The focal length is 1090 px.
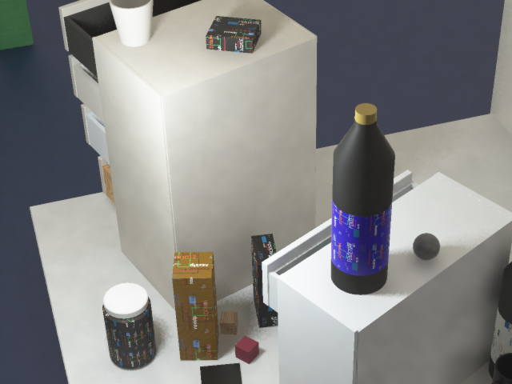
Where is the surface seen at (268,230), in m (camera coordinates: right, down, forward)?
(0.024, 0.075, 2.112)

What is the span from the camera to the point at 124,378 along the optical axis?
197.9cm

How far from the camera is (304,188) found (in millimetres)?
2110

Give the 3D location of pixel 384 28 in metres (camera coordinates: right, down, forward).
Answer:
(0.515, -0.656, 4.359)

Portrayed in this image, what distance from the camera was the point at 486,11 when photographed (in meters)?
4.443

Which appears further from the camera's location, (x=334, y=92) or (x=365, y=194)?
(x=334, y=92)

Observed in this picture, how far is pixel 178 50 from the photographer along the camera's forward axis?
1.899 metres

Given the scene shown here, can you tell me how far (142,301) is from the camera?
1.929 m

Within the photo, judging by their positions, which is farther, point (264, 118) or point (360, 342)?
point (264, 118)

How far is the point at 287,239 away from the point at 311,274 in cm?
46.3

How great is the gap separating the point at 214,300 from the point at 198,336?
0.244 ft

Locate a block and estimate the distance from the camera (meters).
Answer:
(246, 350), 1.984 meters

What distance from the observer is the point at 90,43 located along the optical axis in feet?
6.525

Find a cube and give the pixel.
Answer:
[229,322]

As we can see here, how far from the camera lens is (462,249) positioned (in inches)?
68.31

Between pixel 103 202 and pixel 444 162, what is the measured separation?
77.1 centimetres

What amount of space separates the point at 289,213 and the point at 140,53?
1.477 feet

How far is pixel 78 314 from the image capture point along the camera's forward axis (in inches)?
83.22

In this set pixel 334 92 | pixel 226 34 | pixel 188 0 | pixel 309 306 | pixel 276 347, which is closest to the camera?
pixel 309 306
